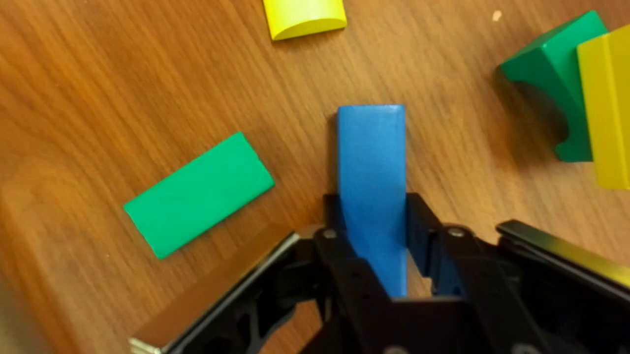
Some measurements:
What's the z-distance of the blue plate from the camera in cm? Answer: blue plate not visible
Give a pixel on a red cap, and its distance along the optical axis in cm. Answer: not in view
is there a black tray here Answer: no
